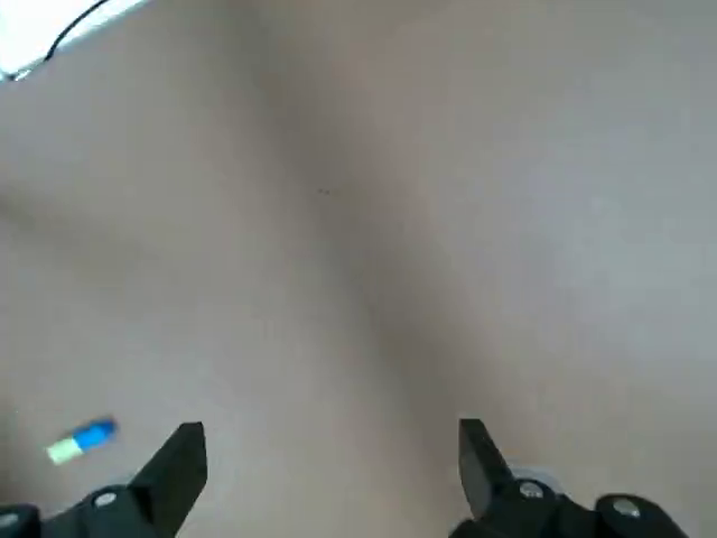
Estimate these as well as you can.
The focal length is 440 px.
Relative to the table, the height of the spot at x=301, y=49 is 0.000 metres.
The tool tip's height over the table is 0.410 metres.
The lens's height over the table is 0.556 metres.
